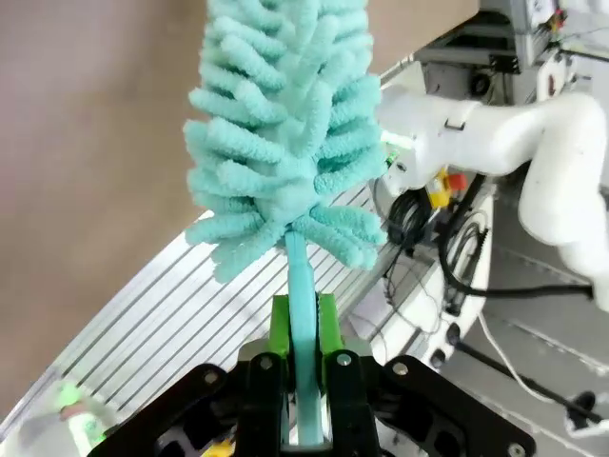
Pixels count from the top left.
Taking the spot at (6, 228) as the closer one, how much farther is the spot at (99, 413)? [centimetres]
22.5
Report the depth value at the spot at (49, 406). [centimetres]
34.9
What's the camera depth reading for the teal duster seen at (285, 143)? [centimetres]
12.9
